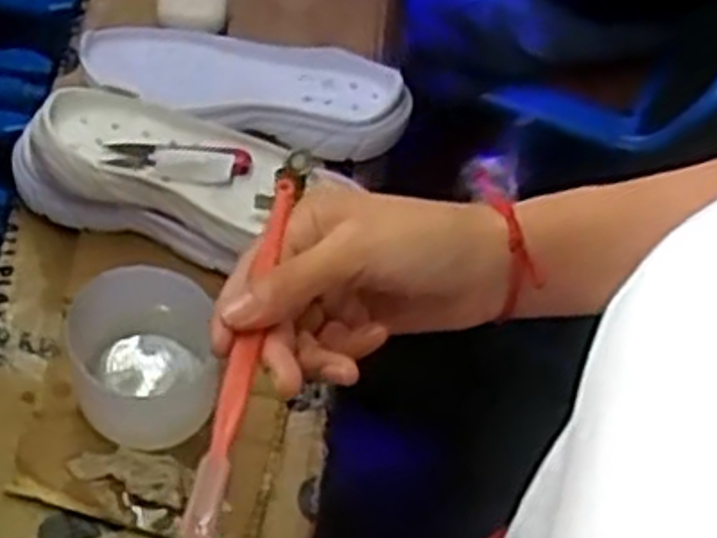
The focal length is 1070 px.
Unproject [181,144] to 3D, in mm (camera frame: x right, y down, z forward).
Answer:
(-124, -86, 741)

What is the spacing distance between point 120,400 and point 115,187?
0.146 m

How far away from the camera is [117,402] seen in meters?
0.664

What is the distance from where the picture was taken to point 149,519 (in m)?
0.651

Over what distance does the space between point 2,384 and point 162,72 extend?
27.6 cm

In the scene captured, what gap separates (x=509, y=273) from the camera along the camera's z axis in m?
0.458

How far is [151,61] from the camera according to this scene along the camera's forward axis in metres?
0.830

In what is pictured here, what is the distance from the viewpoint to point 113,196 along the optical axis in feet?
2.339

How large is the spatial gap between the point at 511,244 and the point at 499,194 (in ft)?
2.603

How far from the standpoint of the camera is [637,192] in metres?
0.473

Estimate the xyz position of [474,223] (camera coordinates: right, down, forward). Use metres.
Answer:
(0.043, -0.017, 0.448)

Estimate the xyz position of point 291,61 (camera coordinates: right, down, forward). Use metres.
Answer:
(-0.057, -0.159, 0.852)

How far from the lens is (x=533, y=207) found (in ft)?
1.530

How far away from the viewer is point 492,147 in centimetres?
121.1

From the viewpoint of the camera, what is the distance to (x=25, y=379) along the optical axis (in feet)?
2.296
